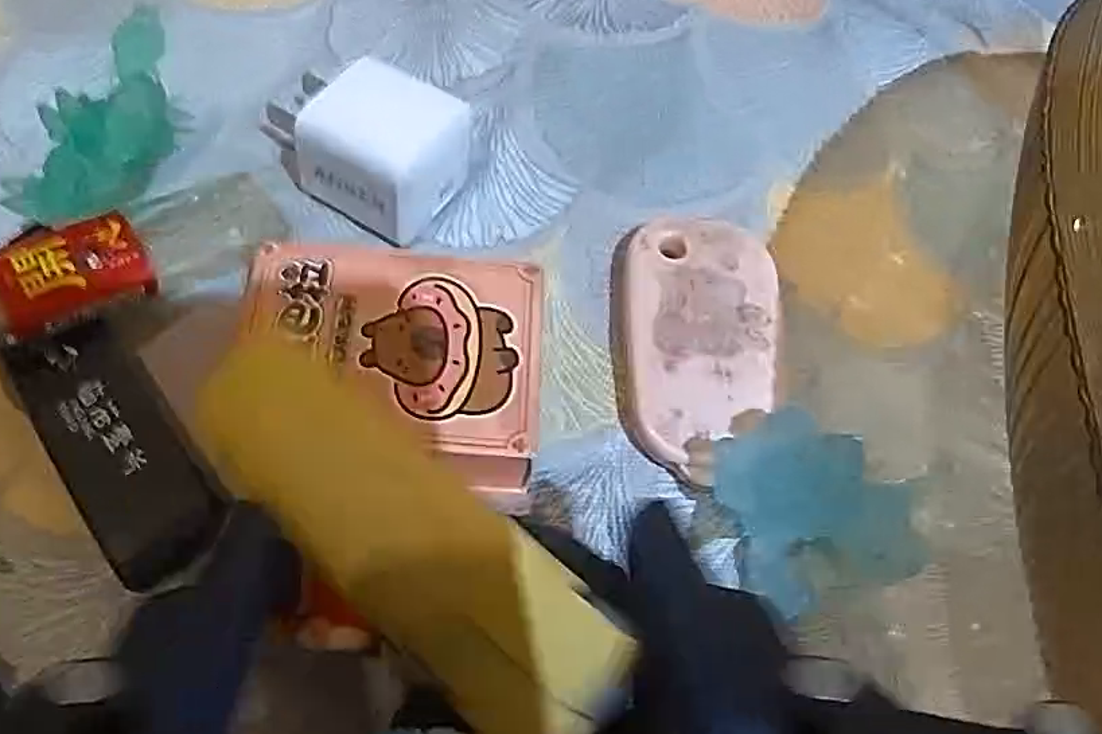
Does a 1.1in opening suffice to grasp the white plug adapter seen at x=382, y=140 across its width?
no
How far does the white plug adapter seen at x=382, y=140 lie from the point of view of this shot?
About 6.4in.
